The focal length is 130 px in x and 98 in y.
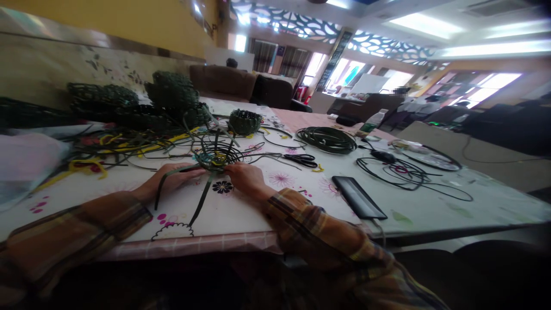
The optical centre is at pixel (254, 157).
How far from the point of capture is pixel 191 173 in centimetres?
30.1

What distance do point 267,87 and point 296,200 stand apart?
5.845ft

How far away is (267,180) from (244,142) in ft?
0.84

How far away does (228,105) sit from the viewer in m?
0.94

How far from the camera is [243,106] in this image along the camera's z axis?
3.321ft

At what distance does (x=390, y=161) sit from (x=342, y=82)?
712.4cm

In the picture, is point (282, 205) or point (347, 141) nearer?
point (282, 205)

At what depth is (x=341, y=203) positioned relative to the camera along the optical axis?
359 millimetres

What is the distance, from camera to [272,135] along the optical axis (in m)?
0.67

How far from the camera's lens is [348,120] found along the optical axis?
1.05 meters

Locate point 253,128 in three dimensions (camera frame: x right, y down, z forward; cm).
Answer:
(-0.6, -17.3, 59.3)

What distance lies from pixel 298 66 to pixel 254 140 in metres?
6.18

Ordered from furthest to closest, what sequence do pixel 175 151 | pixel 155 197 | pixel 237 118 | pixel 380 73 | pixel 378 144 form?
pixel 380 73, pixel 378 144, pixel 237 118, pixel 175 151, pixel 155 197

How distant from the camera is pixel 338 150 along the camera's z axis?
59.8 cm

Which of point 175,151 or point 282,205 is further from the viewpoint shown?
point 175,151

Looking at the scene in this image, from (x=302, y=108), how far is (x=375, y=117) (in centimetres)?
106.5

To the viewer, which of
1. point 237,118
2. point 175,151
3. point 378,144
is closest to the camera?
point 175,151

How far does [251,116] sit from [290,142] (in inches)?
9.61

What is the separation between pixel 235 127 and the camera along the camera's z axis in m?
0.59

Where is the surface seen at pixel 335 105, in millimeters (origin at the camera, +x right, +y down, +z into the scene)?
(2258, -1922, 3730)

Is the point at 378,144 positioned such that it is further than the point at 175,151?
Yes

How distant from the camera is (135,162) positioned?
373mm

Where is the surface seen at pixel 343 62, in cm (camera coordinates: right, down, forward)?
(336.1, -475.5, 504.6)
